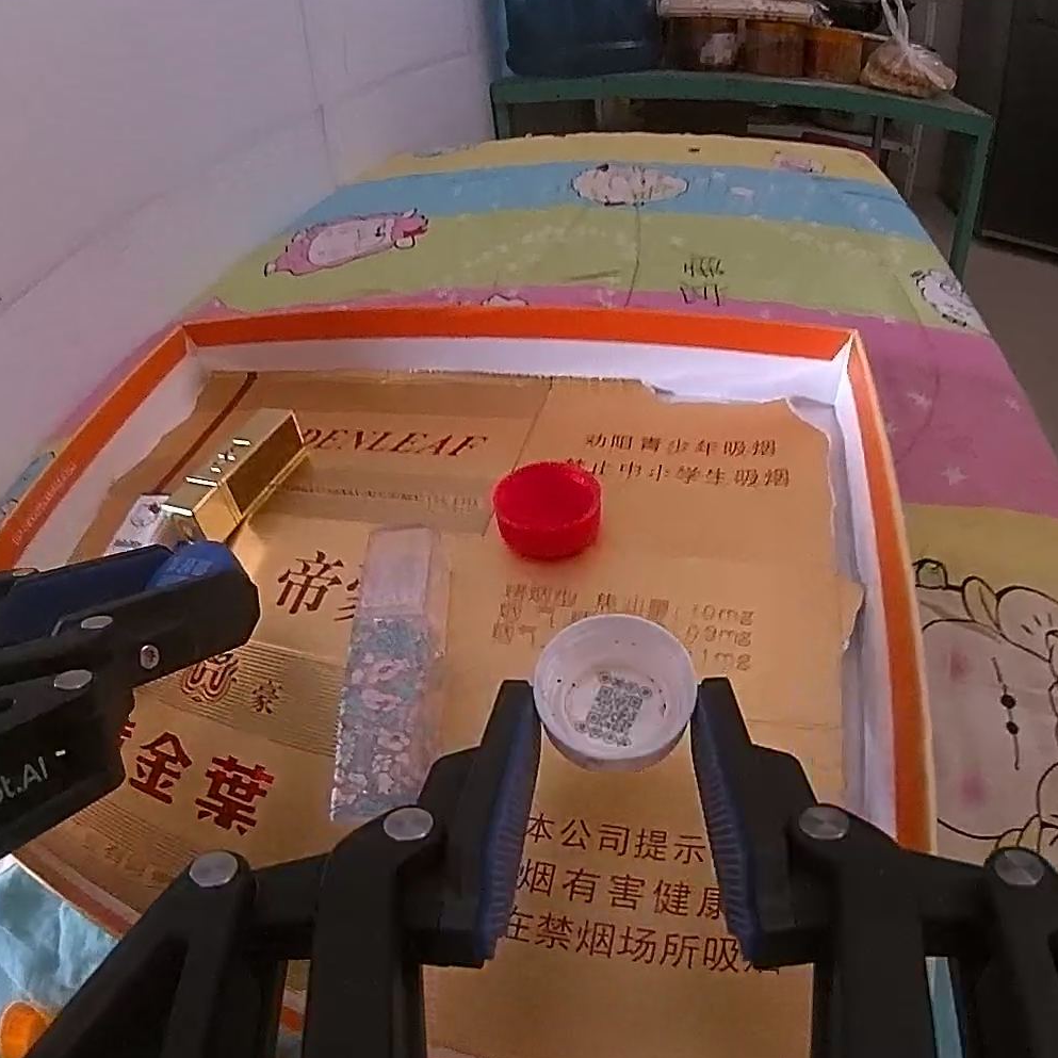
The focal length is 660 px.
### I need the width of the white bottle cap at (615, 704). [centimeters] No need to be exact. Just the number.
3

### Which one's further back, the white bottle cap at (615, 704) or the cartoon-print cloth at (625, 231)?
cartoon-print cloth

